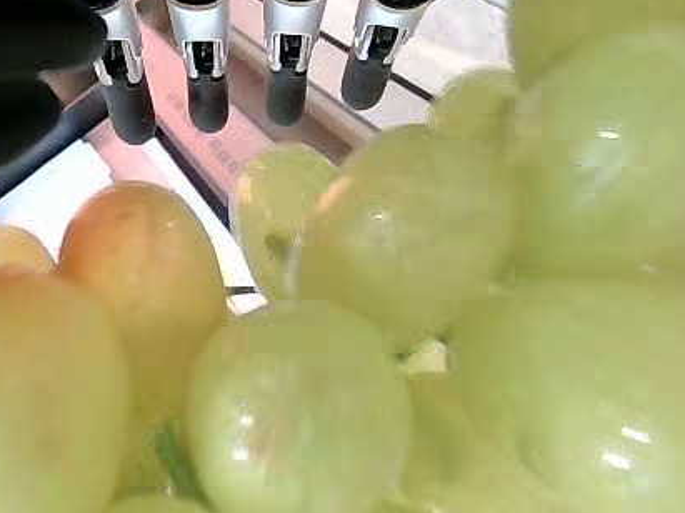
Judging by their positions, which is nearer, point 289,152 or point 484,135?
point 484,135

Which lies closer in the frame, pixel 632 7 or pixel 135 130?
pixel 632 7

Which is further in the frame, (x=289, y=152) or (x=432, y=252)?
(x=289, y=152)

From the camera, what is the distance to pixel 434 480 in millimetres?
77

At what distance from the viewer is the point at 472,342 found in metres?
0.076

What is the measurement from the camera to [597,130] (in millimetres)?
70

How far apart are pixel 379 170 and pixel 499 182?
0.015 metres

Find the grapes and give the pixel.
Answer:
(407, 368)

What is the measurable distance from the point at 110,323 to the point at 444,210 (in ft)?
0.144

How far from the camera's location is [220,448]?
0.199ft

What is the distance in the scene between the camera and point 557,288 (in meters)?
0.073

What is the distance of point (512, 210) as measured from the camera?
74mm

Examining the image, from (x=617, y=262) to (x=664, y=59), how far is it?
0.025m

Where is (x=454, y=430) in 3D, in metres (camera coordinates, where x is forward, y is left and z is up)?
(0.078, -0.015, -0.024)

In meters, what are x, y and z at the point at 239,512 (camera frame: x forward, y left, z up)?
(0.061, 0.012, -0.030)

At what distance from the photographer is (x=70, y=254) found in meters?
0.063

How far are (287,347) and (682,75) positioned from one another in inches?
2.20

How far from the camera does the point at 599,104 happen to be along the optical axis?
0.233ft
